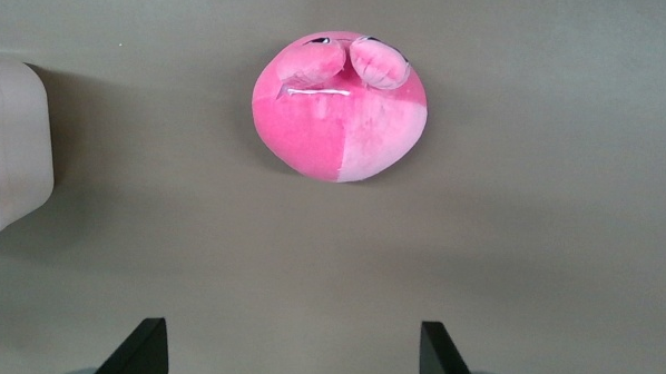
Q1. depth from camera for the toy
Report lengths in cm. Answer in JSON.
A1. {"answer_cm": 40.5}

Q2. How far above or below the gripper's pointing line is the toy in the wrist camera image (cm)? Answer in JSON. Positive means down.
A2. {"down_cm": -9.5}

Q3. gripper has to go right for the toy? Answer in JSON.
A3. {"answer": true}

